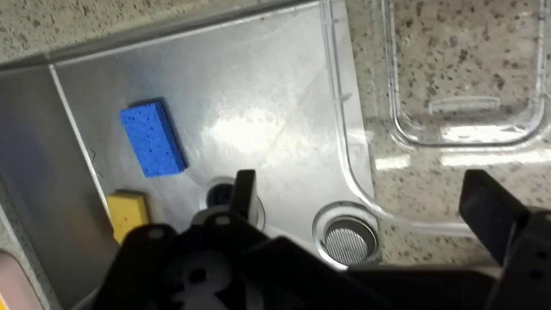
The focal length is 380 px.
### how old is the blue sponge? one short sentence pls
I can't tell its age from the photo.

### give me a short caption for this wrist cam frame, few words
Gripper over a metal sink with sponges

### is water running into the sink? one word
No

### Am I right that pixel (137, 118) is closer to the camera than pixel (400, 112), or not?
Nope.

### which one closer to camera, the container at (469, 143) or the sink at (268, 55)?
The container.

